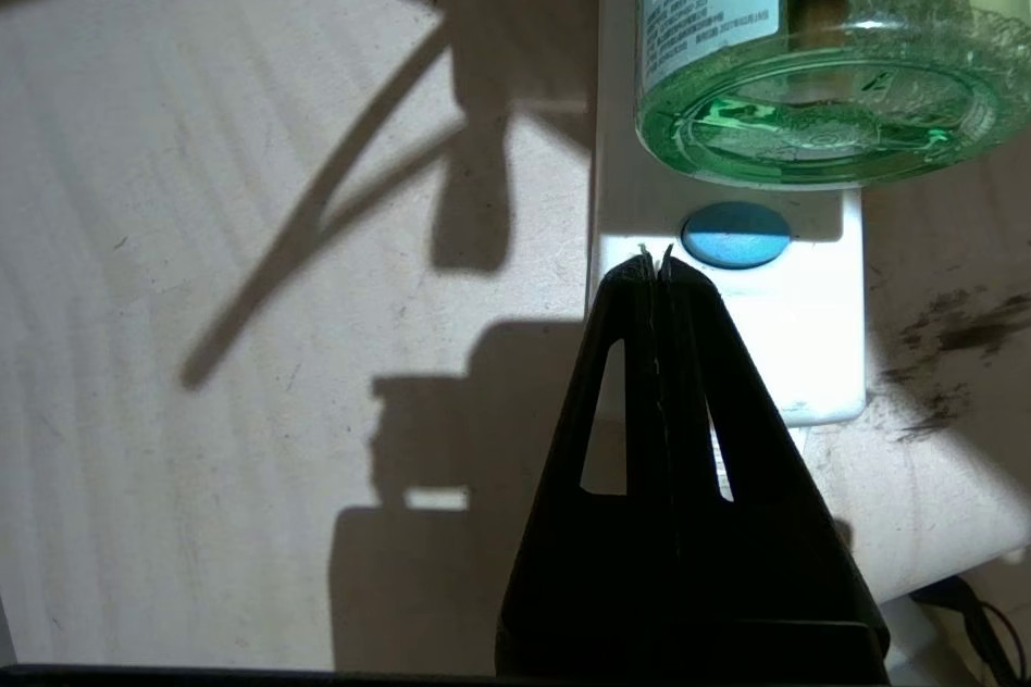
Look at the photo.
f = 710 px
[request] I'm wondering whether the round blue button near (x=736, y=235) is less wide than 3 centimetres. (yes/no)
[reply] yes
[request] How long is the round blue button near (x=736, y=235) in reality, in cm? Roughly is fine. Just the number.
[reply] 2
